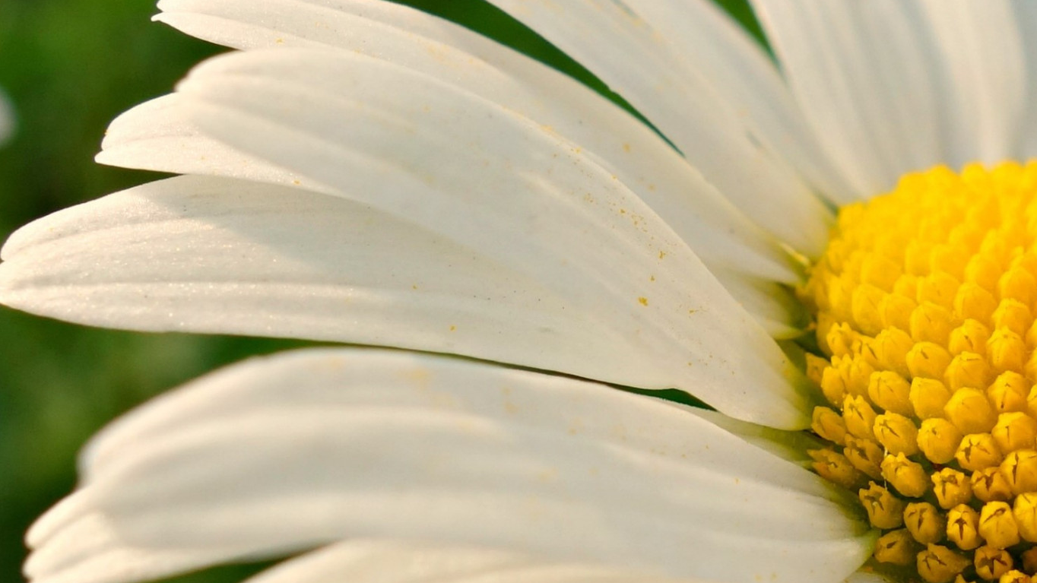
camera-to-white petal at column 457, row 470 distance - 49 mm
